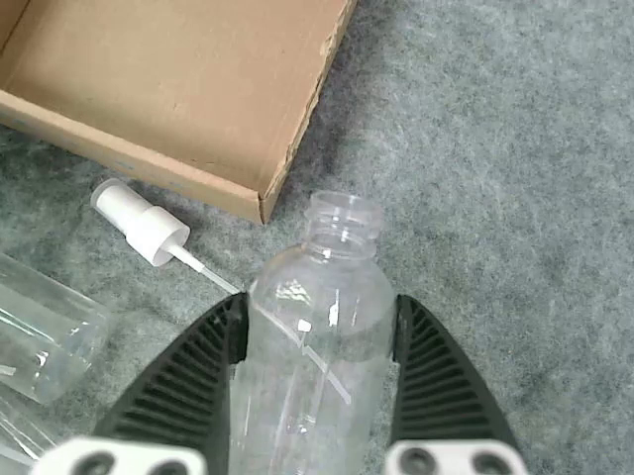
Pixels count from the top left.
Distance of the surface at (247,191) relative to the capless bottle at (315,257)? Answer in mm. 42 millimeters
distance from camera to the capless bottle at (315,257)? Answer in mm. 136 millimeters
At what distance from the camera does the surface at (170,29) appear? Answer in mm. 226 millimeters
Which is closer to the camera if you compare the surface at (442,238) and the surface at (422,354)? the surface at (422,354)
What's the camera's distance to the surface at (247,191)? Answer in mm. 160 millimeters
